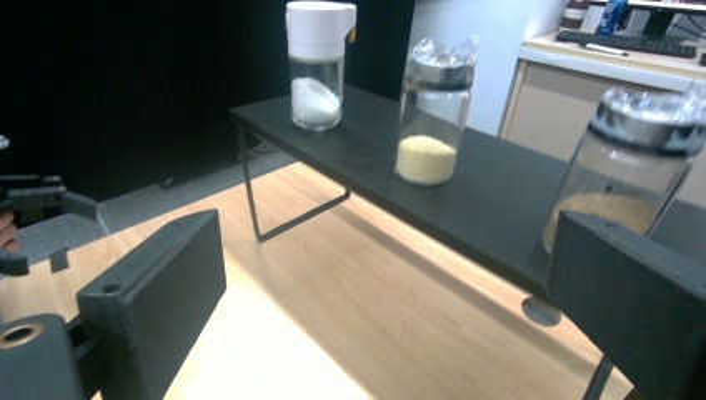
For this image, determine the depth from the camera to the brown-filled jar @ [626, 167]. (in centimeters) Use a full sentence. Relative to the camera, the brown-filled jar @ [626, 167] sits at a depth of 20 centimeters.
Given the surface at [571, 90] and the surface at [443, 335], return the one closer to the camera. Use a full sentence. Between the surface at [571, 90] and the surface at [443, 335], the lens is nearest to the surface at [443, 335].
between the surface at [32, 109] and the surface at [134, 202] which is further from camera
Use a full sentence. Of the surface at [32, 109] and the surface at [134, 202], the more remote from the camera is the surface at [134, 202].
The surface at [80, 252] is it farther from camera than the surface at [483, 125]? no
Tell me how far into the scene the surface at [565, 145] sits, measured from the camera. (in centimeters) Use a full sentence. Measured from the camera, the surface at [565, 145] is 155 centimeters away.
